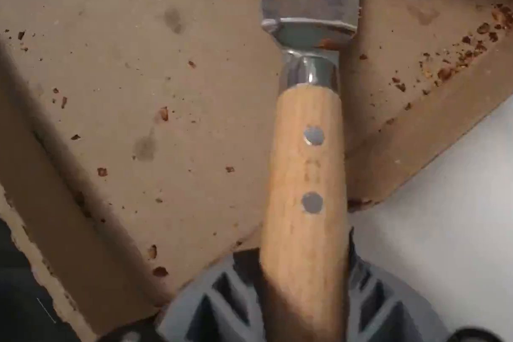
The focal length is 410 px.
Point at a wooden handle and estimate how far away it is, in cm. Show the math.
Pixel: (305, 222)
Edge pixels: (266, 281), (345, 283)
Span in the image = √((345 - 266)² + (283 - 281)²) = 79 px
Physical span ≈ 1.9 cm
Depth = focal length · physical span / span in the image = 410 · 1.9 / 79 = 9.9 cm
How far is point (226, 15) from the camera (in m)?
0.189
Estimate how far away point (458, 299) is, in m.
0.158
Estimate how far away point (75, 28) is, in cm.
18.6
